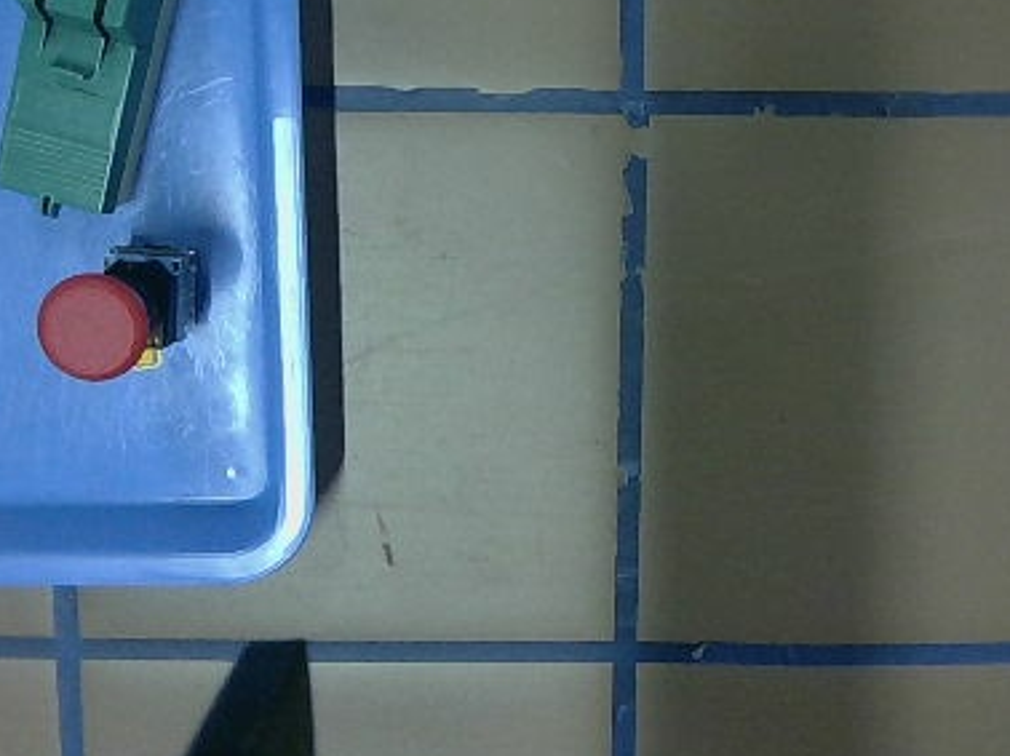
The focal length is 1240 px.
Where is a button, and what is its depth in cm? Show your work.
Position in the image: (97, 332)
Opposite edges: (38, 327), (148, 327)
Size in the image = 148 - 38 = 110 px
Actual size ~ 3.8 cm
Depth = focal length * actual size / size in the image = 1240 * 3.8 / 110 = 42.8 cm
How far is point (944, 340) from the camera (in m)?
0.517
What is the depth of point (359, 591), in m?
0.530
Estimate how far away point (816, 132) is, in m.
0.504
